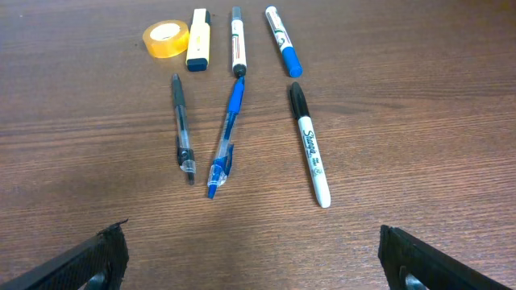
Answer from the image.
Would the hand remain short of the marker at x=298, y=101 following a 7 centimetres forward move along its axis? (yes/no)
yes
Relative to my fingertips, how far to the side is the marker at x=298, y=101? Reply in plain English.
With respect to the gripper tips, the lateral displacement of the marker at x=298, y=101 is 4.1 centimetres right.
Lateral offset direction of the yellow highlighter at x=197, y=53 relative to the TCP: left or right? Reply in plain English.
With respect to the fingers, the yellow highlighter at x=197, y=53 is located on the left.
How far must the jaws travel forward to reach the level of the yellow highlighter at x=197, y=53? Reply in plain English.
The yellow highlighter at x=197, y=53 lies ahead of the gripper tips, along the gripper axis, by 24.8 centimetres.
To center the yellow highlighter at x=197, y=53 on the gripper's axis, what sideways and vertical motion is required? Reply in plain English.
The in-plane displacement from the gripper axis to the yellow highlighter at x=197, y=53 amounts to 6.9 centimetres left and 4.1 centimetres up.
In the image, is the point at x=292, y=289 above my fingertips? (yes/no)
No.
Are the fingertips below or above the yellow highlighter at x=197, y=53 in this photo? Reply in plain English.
In the photo, the fingertips are below the yellow highlighter at x=197, y=53.
